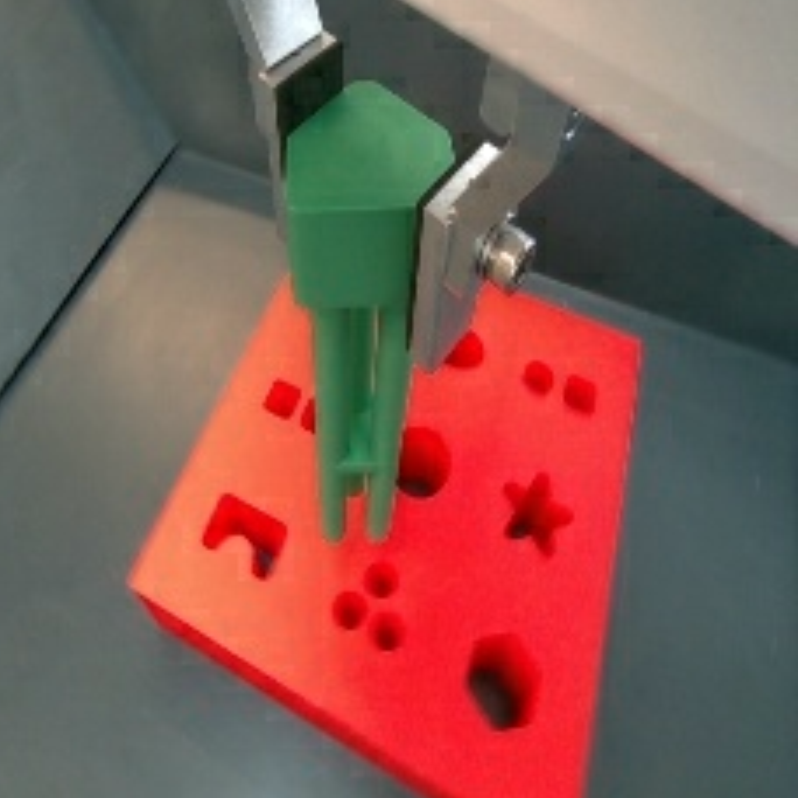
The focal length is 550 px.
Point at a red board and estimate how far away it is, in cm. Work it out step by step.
Position in the image: (460, 652)
Endpoints: (164, 517), (611, 577)
Size in the image = √((611 - 164)² + (577 - 517)²) = 451 px
Physical size ≈ 23.7 cm
Depth = focal length · physical size / size in the image = 550 · 23.7 / 451 = 28.9 cm
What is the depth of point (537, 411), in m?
0.32
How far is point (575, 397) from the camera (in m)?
0.34
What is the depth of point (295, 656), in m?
0.27
